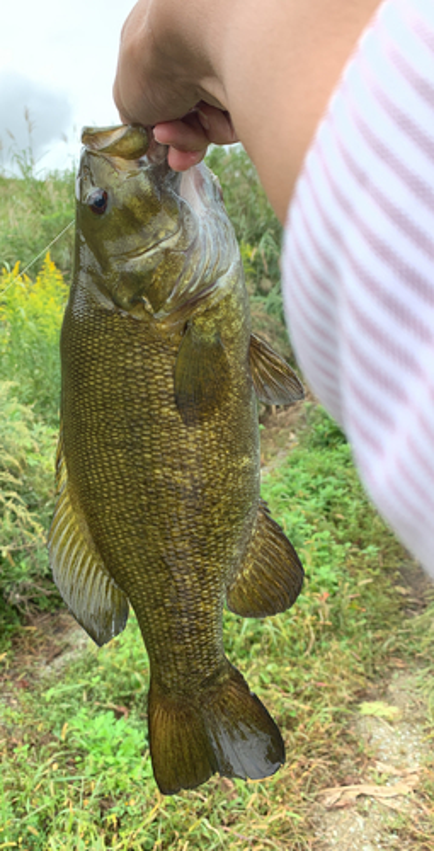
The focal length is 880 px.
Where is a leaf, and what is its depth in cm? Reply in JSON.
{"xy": [366, 790], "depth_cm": 147.6}
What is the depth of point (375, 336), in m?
0.459
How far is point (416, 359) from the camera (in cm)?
45.1
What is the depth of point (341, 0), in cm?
48.8
